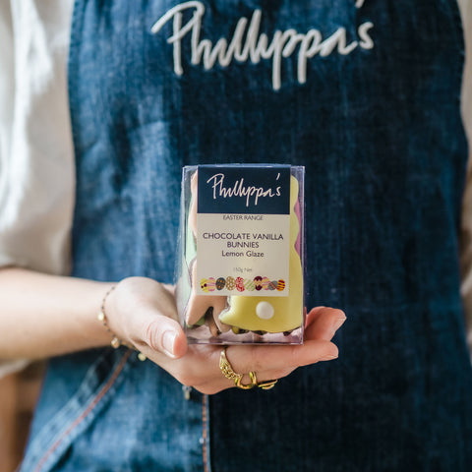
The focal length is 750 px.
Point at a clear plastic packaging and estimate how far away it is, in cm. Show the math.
Pixel: (241, 255)
Edges: (239, 343), (243, 164)
Size in the image = sqrt((243 - 239)**2 + (343 - 164)**2) = 179 px
True size ~ 10.9 cm
Depth = focal length * true size / size in the image = 750 * 10.9 / 179 = 45.7 cm
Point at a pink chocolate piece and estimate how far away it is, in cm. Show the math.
Pixel: (195, 298)
Edges: (195, 172), (222, 331)
Size in the image = sqrt((222 - 195)**2 + (331 - 172)**2) = 161 px
True size ~ 10.0 cm
Depth = focal length * true size / size in the image = 750 * 10.0 / 161 = 46.6 cm
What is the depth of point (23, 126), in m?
0.612
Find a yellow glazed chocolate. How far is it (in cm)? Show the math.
Pixel: (272, 306)
Edges: (257, 329), (296, 180)
Size in the image = sqrt((296 - 257)**2 + (329 - 180)**2) = 154 px
True size ~ 9.5 cm
Depth = focal length * true size / size in the image = 750 * 9.5 / 154 = 46.3 cm
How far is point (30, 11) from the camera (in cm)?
61.4
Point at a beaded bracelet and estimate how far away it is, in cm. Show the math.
Pixel: (107, 327)
Edges: (101, 301), (140, 360)
Size in the image = sqrt((140 - 101)**2 + (360 - 301)**2) = 71 px
True size ~ 5.2 cm
Depth = focal length * true size / size in the image = 750 * 5.2 / 71 = 54.9 cm
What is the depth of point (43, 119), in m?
0.609
